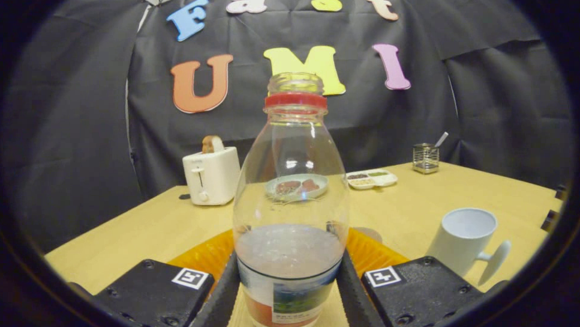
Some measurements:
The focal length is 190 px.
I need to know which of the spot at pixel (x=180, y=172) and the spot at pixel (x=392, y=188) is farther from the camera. The spot at pixel (x=180, y=172).
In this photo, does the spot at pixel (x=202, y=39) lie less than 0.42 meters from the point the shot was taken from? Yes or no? No.
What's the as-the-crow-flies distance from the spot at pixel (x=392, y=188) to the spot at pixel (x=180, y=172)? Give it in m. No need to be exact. Roughly 0.87 meters.
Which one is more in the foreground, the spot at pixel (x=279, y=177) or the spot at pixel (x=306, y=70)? The spot at pixel (x=279, y=177).
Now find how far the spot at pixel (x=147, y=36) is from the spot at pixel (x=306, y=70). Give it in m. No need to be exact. Roughly 0.99 meters.
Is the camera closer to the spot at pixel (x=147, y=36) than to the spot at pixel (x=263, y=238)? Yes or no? No.
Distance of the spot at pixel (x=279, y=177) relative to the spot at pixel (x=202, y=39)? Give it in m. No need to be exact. Roughly 1.05 meters.
